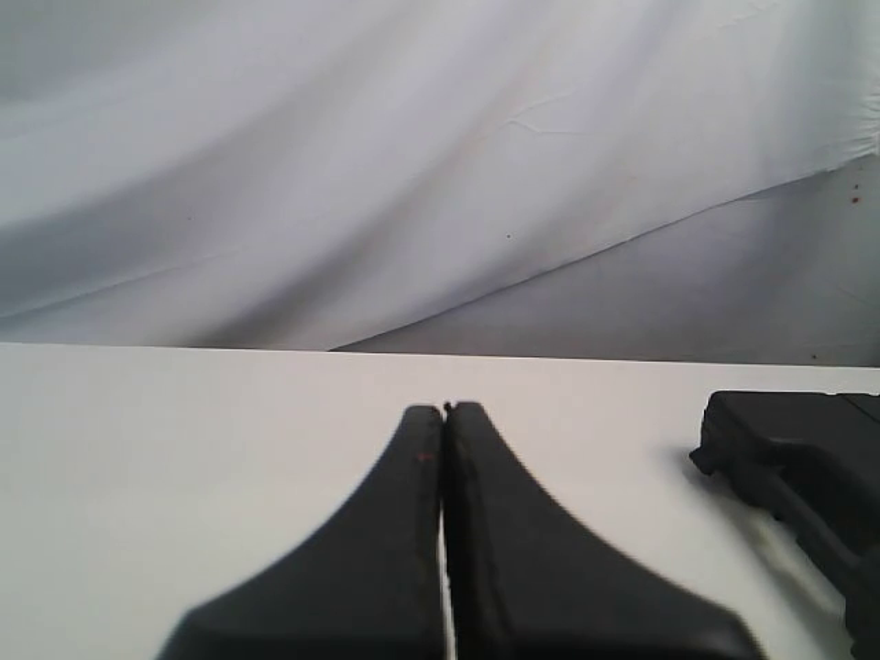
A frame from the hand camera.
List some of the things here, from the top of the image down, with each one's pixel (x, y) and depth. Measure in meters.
1. white curtain: [315, 173]; 0.852 m
2. black plastic object: [811, 461]; 0.471 m

